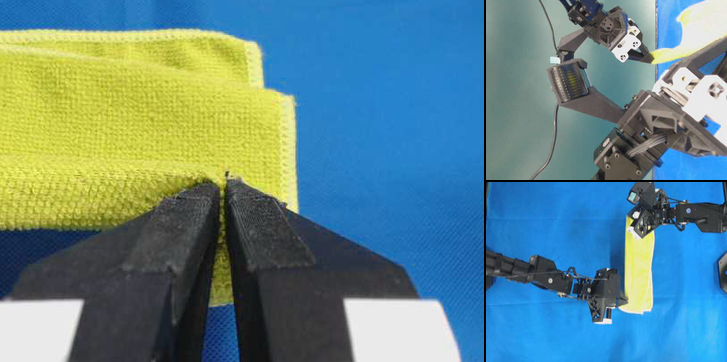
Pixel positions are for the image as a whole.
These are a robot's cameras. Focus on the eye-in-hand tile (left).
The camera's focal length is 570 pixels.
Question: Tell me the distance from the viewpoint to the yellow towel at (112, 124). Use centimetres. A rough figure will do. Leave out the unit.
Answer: 19

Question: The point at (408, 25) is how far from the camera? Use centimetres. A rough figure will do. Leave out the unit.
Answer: 25

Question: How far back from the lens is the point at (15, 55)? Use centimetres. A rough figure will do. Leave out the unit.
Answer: 20

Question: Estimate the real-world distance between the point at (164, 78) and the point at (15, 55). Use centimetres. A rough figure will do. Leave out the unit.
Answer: 6

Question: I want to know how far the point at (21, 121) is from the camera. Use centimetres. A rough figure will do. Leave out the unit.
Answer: 19

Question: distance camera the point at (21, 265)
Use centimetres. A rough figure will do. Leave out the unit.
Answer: 19

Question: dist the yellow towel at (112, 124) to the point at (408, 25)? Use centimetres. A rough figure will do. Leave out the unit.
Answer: 14

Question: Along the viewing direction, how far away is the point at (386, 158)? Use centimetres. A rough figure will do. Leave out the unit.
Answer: 23

